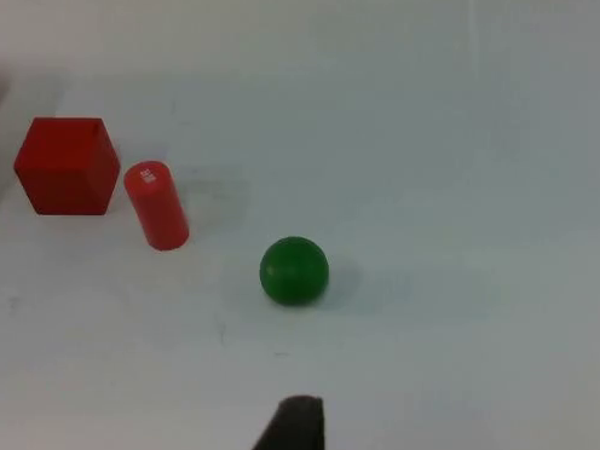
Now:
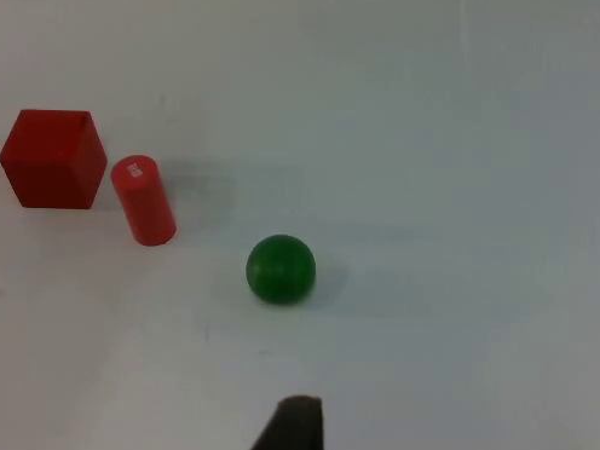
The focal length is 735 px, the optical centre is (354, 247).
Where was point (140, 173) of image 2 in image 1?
[153, 178]
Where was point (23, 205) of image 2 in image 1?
[38, 211]
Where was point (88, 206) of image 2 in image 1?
[103, 212]
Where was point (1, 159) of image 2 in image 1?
[16, 167]
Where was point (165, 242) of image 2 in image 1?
[179, 246]
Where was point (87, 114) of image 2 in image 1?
[99, 121]
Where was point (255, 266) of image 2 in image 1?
[269, 268]
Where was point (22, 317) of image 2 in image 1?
[39, 323]
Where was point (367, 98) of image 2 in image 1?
[376, 98]
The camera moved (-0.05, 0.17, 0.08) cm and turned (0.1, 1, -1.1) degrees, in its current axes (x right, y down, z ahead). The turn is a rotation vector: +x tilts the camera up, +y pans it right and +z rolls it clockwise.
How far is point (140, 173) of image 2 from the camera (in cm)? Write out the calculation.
In image 1: (153, 178)
Lens distortion: small
Without the rotation = (153, 178) rotated by (-0.1, -1, 1.1) degrees = (141, 175)
Parallax in y = 175 - 173 = 2 px, too small to triangulate
Estimated depth ≈ 45.8 cm
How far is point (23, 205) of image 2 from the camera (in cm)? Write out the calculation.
In image 1: (38, 211)
Lens distortion: small
Without the rotation = (38, 211) rotated by (-0.1, -1, 1.1) degrees = (23, 206)
Parallax in y = 206 - 205 = 1 px, too small to triangulate
Estimated depth ≈ 51.7 cm
